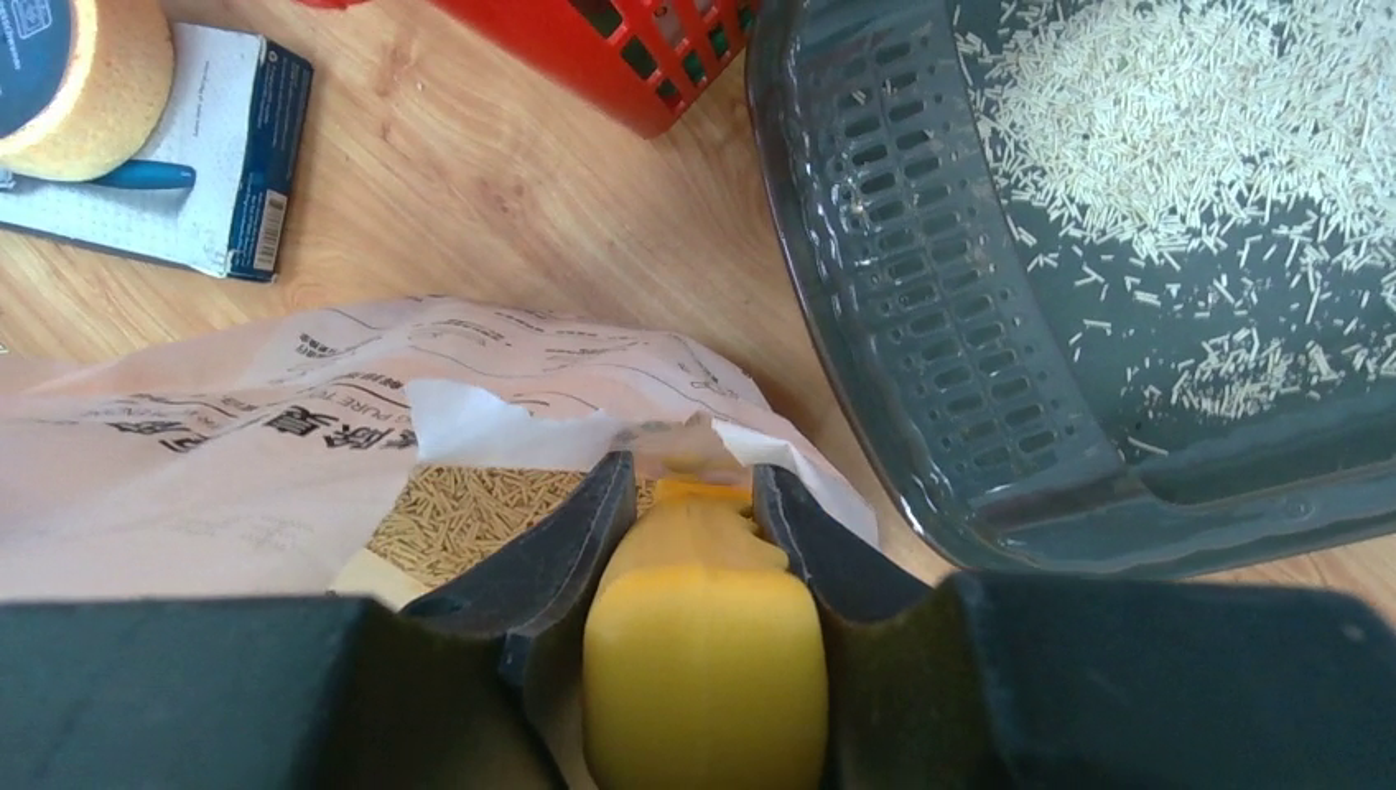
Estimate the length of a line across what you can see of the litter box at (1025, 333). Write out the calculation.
True size ≈ 23.1 cm
Endpoints: (748, 69), (1262, 558)
Size in pixels = sqrt((1262 - 748)^2 + (558 - 69)^2) = 709 px
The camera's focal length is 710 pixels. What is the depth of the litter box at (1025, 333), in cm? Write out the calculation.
Distance = focal length * true size / size in pixels = 710 * 23.1 / 709 = 23.1 cm
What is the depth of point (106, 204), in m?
0.341
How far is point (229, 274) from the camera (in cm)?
33.4
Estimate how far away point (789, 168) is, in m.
0.247
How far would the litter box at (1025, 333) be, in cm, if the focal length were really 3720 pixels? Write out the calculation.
Distance = focal length * true size / size in pixels = 3720 * 23.1 / 709 = 121.2 cm
